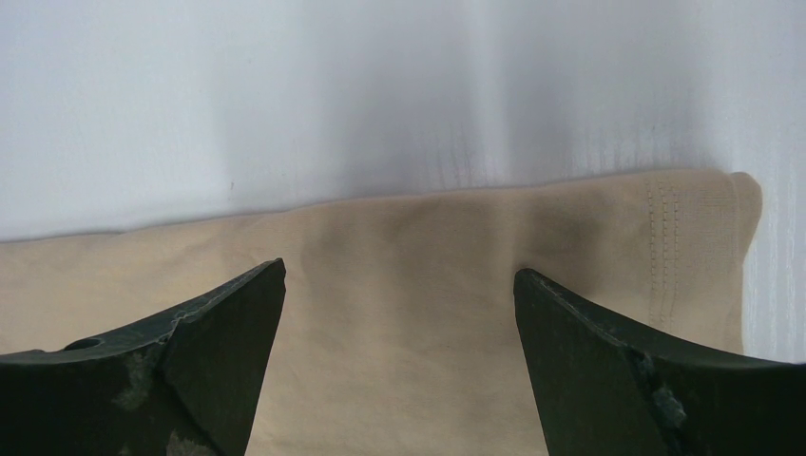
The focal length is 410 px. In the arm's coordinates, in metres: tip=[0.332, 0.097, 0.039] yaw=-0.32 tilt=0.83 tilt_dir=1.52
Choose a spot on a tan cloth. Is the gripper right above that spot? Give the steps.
Tan cloth: at (398, 377)
Where the gripper would land: (415, 264)
Gap right in the picture ≈ -0.007 m
Gap up in the picture ≈ -0.052 m
Picture right, in the arm's axes = (cos(yaw), sin(yaw)) = (cos(-0.32), sin(-0.32)) = (0.949, -0.315)
Picture up, in the arm's axes = (-sin(yaw), cos(yaw)) = (0.315, 0.949)
Move = gap right · picture right + gap up · picture up = -0.007 · (0.949, -0.315) + (-0.052) · (0.315, 0.949) = (-0.023, -0.047) m
New position = tip + move = (0.332, 0.097) + (-0.023, -0.047) = (0.309, 0.050) m
Distance to move = √((-0.023)² + (-0.047)²) = 0.052 m
Lined up (within 0.02 m)? 0.052 ≥ 0.02, so no
